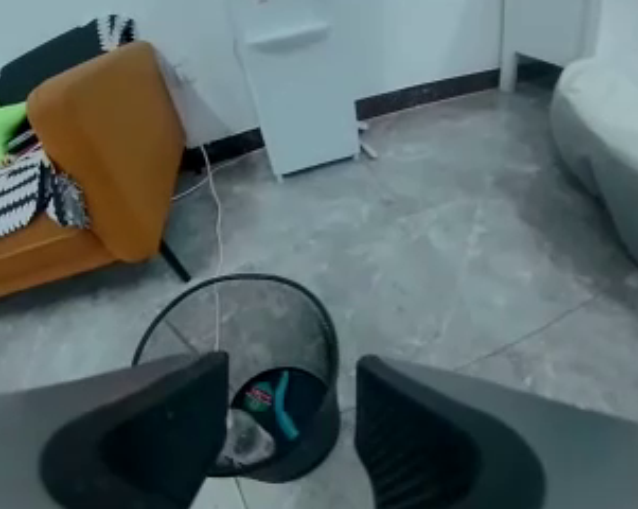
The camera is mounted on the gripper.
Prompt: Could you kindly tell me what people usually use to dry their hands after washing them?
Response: A towel

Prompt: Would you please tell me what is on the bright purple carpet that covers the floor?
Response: The floor is actually bare and grey, with no purple carpet in view.

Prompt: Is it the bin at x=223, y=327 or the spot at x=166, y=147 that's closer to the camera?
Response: The bin at x=223, y=327.

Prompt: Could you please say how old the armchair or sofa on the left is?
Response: Can't tell from the photo

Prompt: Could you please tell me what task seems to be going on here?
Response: Possibly putting something in the bin

